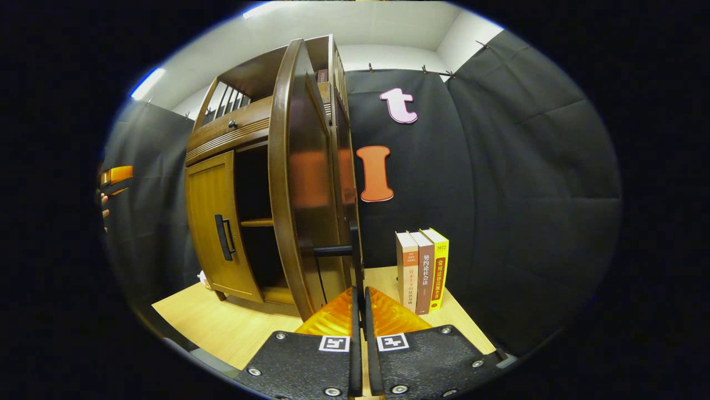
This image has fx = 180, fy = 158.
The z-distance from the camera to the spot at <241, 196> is 17.9in.
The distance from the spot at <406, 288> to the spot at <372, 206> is 21.5in.
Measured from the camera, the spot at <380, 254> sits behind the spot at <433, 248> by 20.7in.
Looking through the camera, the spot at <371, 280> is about 31.3in away.
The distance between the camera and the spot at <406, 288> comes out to 18.1in.
